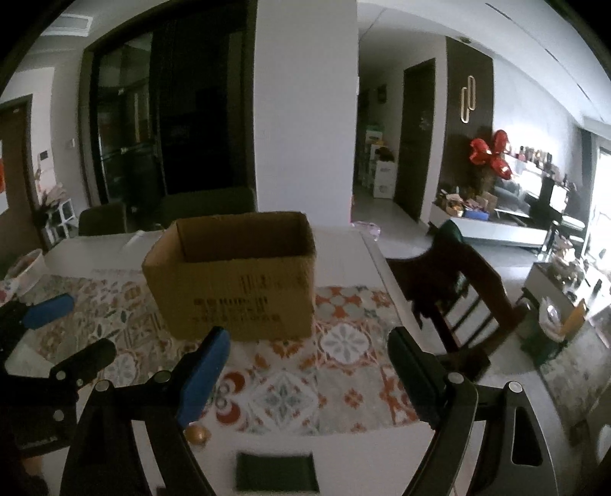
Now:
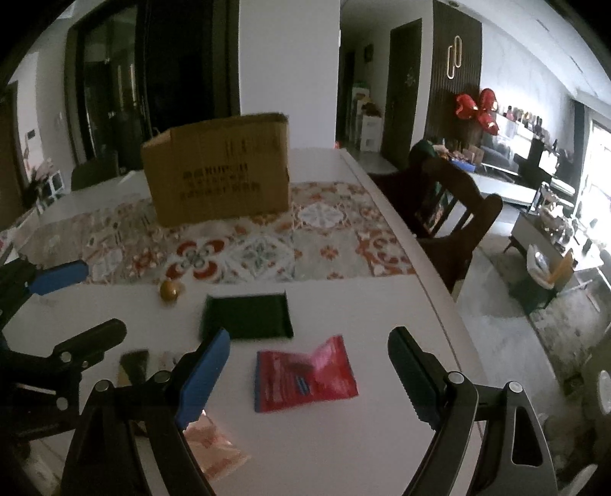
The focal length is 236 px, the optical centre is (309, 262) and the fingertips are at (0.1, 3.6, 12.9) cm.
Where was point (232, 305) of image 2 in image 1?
[261, 464]
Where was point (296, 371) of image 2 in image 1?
out of view
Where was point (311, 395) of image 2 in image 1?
out of view
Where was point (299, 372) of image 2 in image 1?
out of view
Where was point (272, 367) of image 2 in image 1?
out of view
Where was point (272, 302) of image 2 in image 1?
[300, 464]
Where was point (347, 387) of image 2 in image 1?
out of view
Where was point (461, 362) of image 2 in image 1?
out of view
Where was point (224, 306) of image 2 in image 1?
[254, 466]
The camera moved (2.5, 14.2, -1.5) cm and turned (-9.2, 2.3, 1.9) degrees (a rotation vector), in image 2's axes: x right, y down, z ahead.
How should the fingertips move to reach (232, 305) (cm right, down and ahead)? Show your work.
In image 1: (261, 464)
Lens distortion: too large to triangulate
Estimated depth ≈ 22.3 cm
Right of the camera ≈ -7.7 cm
Down from the camera ≈ 4.2 cm
From the fingertips = (right, down, depth) − fingertips = (-7.7, 4.2, 22.3) − (0.1, 3.6, 12.9) = (-7.8, 0.6, 9.4) cm
Between the fingers? no
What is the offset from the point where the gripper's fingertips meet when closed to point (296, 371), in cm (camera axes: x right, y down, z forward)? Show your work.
In image 1: out of view, so can't triangulate
Estimated depth ≈ 16.7 cm
Right of the camera ≈ -1.0 cm
Down from the camera ≈ 8.3 cm
From the fingertips = (right, down, depth) − fingertips = (-1.0, 8.3, 16.7) − (0.1, 3.6, 12.9) = (-1.1, 4.7, 3.8) cm
Between the fingers? no
